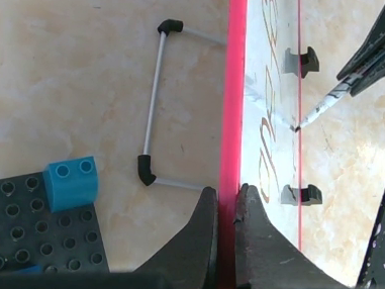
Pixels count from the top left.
At what distance from the camera does the blue brick at x=70, y=182 appear? Give it in centimetres. Leave out the unit.
30

Determine whether the blue brick at x=70, y=182 is narrower than 7 centimeters.
yes

